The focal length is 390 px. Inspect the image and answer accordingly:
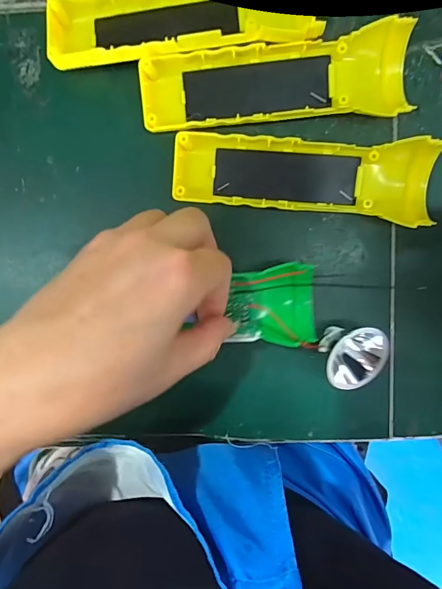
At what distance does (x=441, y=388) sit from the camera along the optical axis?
275 mm

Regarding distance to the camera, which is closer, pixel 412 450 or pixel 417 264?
pixel 417 264

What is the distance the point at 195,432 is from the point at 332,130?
0.228m

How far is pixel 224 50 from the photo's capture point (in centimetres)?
23.4

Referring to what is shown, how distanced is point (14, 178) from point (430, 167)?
27.2cm

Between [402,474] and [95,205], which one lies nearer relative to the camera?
[95,205]

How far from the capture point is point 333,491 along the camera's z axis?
330 mm

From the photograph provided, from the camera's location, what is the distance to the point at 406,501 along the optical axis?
3.618ft

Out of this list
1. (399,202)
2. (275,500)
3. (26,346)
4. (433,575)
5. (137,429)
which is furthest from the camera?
(433,575)

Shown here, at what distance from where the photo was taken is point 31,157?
26.3cm

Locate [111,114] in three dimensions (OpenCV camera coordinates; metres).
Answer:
(-0.073, -0.120, 0.260)

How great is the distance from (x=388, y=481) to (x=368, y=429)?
1.016 meters

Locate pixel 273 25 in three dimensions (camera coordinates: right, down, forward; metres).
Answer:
(0.029, -0.151, 0.220)

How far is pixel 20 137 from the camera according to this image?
0.261 meters

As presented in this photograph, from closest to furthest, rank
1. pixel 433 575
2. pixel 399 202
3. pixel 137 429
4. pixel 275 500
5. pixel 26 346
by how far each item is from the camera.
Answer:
pixel 26 346 → pixel 275 500 → pixel 399 202 → pixel 137 429 → pixel 433 575

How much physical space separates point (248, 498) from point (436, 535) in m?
1.182

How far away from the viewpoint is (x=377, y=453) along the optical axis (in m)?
1.131

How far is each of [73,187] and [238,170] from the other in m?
0.175

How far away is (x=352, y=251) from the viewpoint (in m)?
0.269

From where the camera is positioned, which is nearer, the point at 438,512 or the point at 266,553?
the point at 266,553

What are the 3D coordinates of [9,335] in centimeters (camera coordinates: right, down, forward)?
(-8.5, 1.6, 15.8)

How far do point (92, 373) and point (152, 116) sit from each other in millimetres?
166

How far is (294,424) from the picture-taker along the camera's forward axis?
11.03 inches
